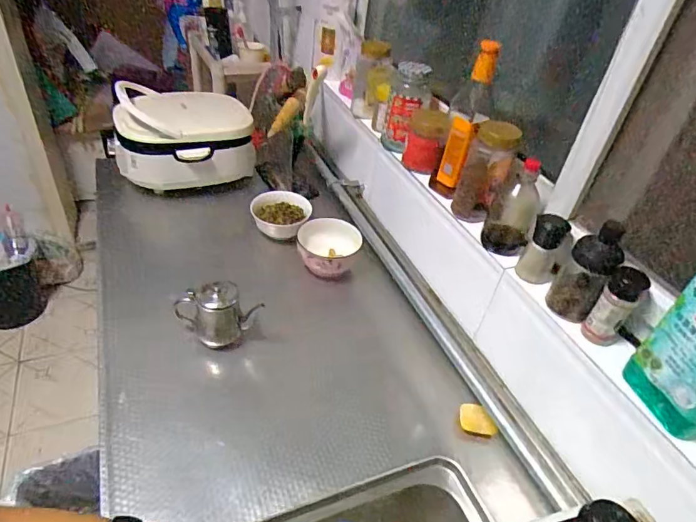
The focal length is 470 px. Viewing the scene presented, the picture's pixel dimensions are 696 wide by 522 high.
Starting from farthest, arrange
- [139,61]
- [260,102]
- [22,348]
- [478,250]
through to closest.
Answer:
1. [139,61]
2. [22,348]
3. [260,102]
4. [478,250]

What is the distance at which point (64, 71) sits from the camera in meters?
1.87

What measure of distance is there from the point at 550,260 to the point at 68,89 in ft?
6.64

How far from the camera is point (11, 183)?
1739 mm

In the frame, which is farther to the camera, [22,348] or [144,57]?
[144,57]

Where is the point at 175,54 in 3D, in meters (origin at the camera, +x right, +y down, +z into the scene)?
(-0.916, -1.099, 2.472)

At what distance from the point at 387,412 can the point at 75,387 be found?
3.791 ft

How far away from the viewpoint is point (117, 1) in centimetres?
231.6

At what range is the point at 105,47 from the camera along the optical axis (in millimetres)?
2438

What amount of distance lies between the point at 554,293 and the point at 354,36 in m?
0.83

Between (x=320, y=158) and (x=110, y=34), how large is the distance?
1963mm

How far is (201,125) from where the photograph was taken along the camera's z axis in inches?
41.69

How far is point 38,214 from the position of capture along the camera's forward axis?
5.824 feet

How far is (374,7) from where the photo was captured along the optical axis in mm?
1355

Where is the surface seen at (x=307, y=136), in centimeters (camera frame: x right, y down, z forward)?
(-9.4, -29.1, 108.5)

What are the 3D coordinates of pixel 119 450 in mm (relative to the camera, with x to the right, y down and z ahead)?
(-322, 267, 654)

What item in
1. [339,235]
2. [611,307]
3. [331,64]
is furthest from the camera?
[331,64]

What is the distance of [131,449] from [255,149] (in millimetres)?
730

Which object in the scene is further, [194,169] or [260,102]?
[260,102]

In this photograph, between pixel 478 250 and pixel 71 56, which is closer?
pixel 478 250

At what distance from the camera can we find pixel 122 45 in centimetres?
246.1

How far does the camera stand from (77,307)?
5.779 ft

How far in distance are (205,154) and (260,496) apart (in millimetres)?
724
